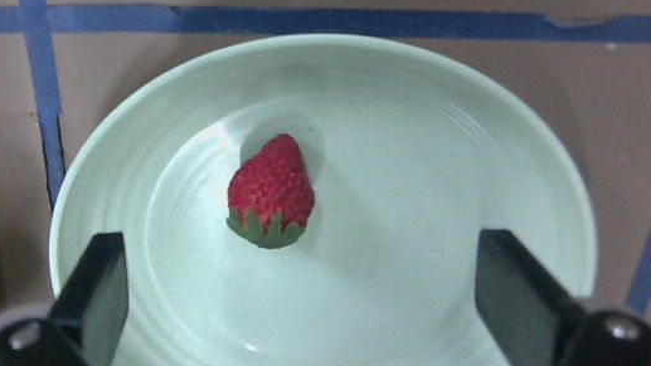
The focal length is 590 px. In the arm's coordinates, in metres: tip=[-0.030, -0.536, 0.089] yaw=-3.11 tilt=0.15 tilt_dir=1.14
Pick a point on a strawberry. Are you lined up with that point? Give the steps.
Strawberry: pixel (271, 198)
Where the gripper would land: (302, 183)
Gap right in the picture: about -0.010 m
Gap up in the picture: about -0.004 m
Picture right, in the arm's axes = (cos(yaw), sin(yaw)) = (cos(-3.11), sin(-3.11)) = (-1.000, -0.032)
Picture up, in the arm's axes = (-sin(yaw), cos(yaw)) = (0.032, -1.000)
Move = gap right * picture right + gap up * picture up = -0.010 * (-1.000, -0.032) + (-0.004) * (0.032, -1.000) = (0.010, 0.004) m
Goal = tip + move = (-0.030, -0.536) + (0.010, 0.004) = (-0.020, -0.532) m
Length of the move = sqrt(0.010^2 + 0.004^2) = 0.011 m
Lined up (within 0.02 m)? 0.011 < 0.02, so yes
